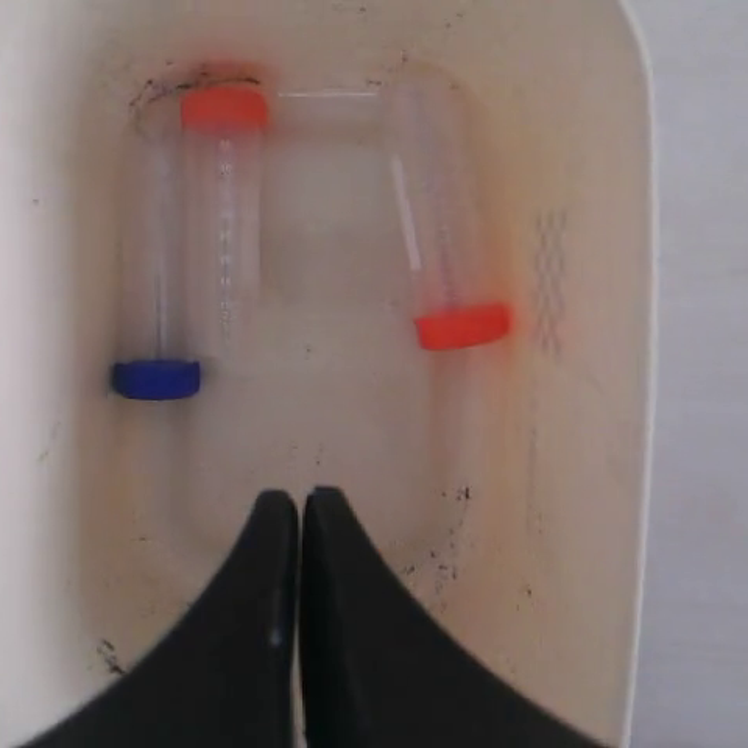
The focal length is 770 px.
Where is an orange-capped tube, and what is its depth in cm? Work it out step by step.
Location: (222, 111)
Opposite edges: (224, 86), (224, 357)
Size in the image = 357 - 86 = 271 px
Real size ≈ 11.1 cm
Depth = focal length × real size / size in the image = 770 × 11.1 / 271 = 31.5 cm
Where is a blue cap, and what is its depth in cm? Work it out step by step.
Location: (156, 381)
Opposite edges: (109, 380), (200, 380)
Size in the image = 200 - 109 = 91 px
Real size ≈ 3.8 cm
Depth = focal length × real size / size in the image = 770 × 3.8 / 91 = 32.2 cm
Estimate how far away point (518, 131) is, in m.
0.267
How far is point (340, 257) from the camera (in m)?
0.325
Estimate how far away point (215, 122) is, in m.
0.315
